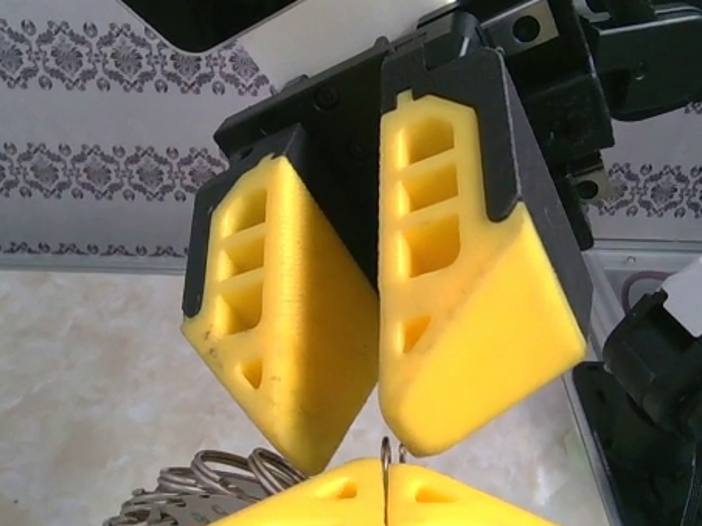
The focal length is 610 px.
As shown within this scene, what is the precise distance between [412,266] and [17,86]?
0.685 meters

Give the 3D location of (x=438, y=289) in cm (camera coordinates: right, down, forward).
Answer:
(1.3, 0.4, 9.2)

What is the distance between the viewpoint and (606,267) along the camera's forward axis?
0.694 meters

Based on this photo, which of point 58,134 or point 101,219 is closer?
point 58,134

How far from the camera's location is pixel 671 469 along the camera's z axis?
1.450 feet

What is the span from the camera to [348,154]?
151mm

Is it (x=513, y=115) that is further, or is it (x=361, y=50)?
(x=361, y=50)

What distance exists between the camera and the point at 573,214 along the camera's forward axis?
0.478ft

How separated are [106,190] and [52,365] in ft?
0.773

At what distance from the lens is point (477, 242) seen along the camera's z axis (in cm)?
9.2

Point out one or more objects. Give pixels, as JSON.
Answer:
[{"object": "keyring", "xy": [188, 494]}]

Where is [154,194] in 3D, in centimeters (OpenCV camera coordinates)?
(-22.8, -8.0, 72.5)

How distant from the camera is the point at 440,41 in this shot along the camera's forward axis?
12.2 cm

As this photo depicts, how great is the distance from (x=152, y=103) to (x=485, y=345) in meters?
0.639

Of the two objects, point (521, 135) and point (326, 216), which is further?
point (326, 216)

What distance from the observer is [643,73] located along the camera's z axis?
20.1 cm

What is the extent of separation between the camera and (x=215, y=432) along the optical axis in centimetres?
51.2

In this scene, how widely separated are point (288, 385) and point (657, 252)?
0.721 metres
